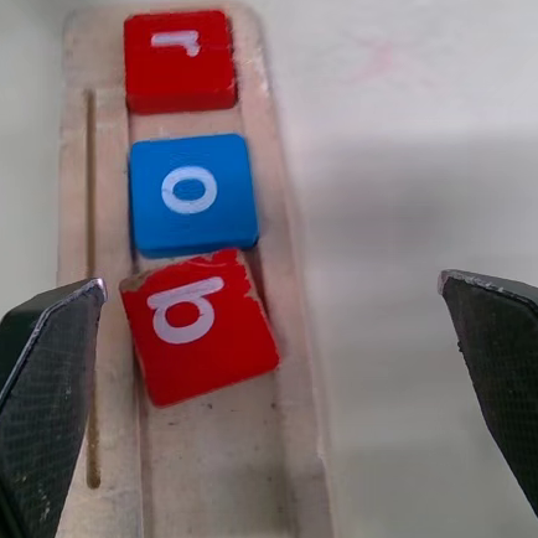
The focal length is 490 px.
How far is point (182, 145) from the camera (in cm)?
13.4
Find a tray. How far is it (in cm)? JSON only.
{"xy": [298, 463], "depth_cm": 11.5}
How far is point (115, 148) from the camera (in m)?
0.140
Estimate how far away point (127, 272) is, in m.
0.128
